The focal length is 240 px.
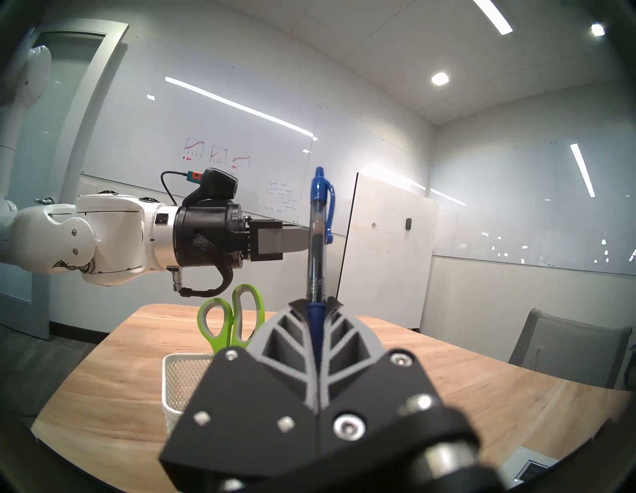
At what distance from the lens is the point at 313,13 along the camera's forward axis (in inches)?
72.12

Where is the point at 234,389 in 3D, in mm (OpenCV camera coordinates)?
(-23, 42, 63)

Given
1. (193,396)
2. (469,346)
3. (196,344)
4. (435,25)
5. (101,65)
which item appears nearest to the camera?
(193,396)

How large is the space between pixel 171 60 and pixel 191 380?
2.39 meters

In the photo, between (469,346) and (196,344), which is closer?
(196,344)

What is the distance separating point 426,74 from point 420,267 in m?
2.06

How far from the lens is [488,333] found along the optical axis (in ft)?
6.93

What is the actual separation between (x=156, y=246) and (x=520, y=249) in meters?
2.77

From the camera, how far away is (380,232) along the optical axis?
2.37 meters

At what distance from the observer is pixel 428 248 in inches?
105.07

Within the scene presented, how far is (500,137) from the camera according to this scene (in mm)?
2345

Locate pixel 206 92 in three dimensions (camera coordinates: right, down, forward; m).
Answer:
(-0.884, -1.205, 1.827)

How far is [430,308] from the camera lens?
275.3 centimetres

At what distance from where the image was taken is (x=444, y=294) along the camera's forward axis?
263.8 centimetres

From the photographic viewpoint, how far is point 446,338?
8.145ft

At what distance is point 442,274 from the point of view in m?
2.72

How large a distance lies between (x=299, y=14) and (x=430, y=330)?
11.529 ft

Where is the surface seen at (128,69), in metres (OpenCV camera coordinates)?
(-1.449, -1.329, 1.522)

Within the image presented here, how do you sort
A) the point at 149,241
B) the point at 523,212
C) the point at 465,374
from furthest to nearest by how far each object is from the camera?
the point at 523,212
the point at 465,374
the point at 149,241

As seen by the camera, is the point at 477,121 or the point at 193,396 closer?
the point at 193,396

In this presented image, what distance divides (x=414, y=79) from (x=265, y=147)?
1.82 m

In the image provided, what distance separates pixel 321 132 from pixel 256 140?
670 millimetres

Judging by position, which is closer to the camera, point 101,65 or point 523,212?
point 101,65
